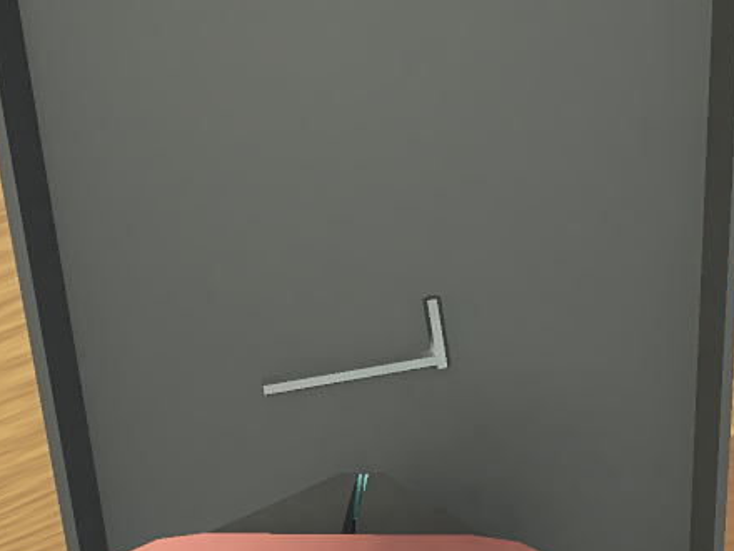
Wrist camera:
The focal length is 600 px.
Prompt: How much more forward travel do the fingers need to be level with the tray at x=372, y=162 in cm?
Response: 10.0

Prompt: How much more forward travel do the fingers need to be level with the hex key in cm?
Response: 9.0

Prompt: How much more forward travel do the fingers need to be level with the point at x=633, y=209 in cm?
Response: 10.3

